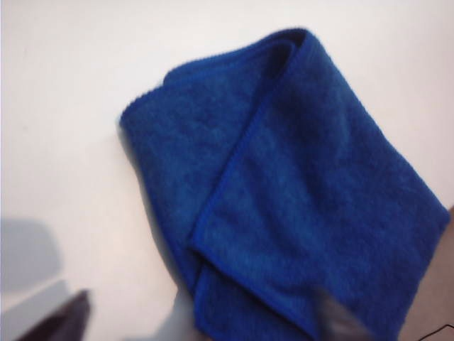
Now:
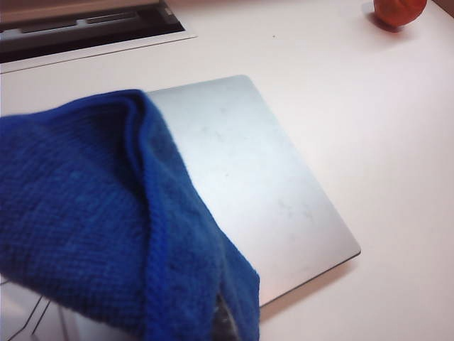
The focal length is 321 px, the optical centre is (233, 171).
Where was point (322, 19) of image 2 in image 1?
out of view
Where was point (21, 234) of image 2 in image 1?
moved
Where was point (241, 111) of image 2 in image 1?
out of view
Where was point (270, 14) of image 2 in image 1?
out of view
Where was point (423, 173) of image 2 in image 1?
out of view
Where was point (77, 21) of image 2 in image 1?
out of view
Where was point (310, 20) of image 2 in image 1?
out of view
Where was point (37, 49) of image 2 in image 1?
out of view
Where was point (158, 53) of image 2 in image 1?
out of view
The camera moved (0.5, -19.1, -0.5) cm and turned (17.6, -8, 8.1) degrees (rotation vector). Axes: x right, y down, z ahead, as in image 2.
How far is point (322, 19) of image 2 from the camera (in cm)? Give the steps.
In image 1: out of view, so can't triangulate
Depth ≈ 52.1 cm
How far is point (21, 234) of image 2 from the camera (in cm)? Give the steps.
In image 1: it moved, so can't triangulate
Depth ≈ 8.7 cm
